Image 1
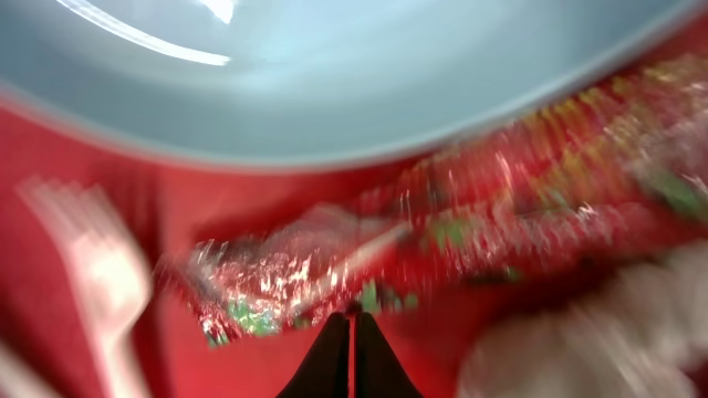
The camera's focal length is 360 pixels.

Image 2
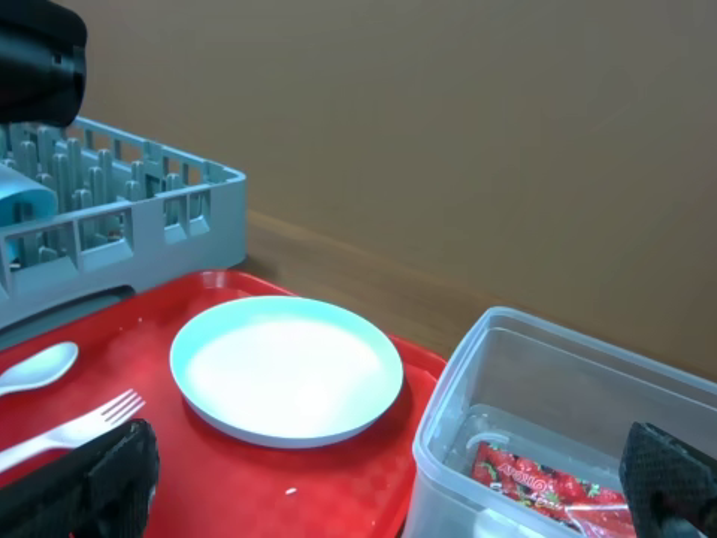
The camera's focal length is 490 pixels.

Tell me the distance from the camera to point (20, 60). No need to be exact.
around 268 mm
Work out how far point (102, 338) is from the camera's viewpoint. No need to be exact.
around 409 mm
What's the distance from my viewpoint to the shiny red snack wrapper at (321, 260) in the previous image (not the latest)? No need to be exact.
around 93 mm
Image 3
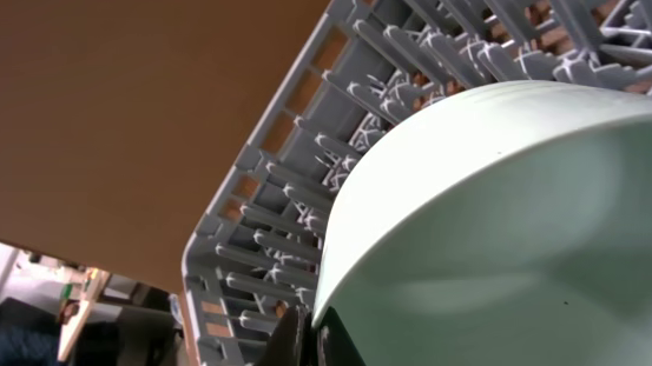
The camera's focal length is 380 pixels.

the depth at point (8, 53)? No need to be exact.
around 464 mm
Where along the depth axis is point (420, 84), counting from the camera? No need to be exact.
around 387 mm
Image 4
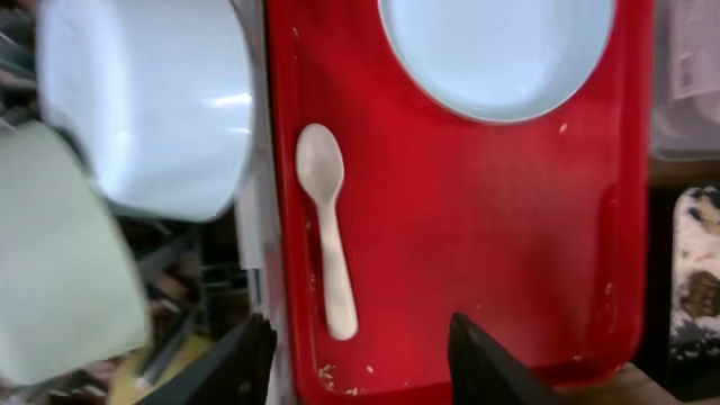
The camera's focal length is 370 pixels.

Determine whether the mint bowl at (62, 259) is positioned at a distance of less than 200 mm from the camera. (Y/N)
Y
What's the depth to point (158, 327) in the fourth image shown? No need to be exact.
around 248 mm
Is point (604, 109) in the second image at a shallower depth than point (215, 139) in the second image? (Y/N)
Y
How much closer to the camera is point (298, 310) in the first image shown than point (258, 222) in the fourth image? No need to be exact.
76 mm
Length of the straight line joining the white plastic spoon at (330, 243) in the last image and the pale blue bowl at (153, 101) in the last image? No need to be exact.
around 154 mm
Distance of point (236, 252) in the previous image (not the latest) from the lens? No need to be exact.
around 414 mm
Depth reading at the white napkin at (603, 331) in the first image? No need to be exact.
around 86 mm
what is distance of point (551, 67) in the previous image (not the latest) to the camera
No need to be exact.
around 272 mm
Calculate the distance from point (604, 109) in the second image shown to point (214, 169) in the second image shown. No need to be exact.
around 433 mm
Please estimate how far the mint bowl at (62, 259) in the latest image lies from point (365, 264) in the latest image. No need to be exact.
around 183 mm
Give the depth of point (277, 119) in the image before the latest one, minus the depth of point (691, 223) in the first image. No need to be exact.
342 mm
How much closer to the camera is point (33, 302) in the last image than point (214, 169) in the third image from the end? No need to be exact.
432 mm
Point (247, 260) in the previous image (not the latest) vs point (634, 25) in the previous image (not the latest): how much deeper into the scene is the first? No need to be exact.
around 175 mm
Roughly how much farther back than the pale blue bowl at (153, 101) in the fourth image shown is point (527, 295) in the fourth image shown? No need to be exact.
around 173 mm
